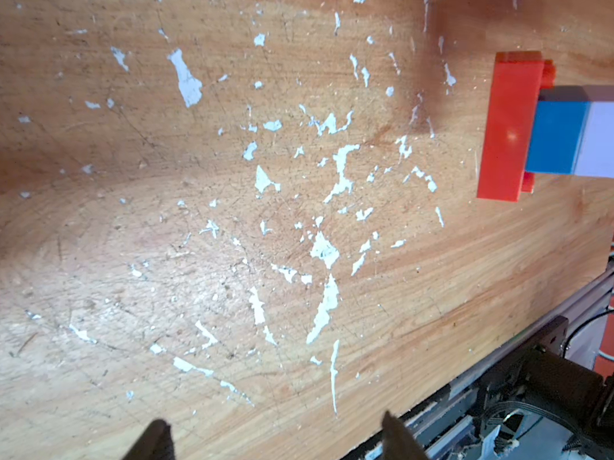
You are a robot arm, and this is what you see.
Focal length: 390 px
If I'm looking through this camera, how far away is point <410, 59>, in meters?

0.225 meters

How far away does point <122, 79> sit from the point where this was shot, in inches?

5.1 inches

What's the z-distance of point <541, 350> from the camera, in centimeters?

46.9 centimeters

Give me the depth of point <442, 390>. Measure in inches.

13.9 inches

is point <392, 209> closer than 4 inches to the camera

No

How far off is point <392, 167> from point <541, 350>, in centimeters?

35.3 centimeters

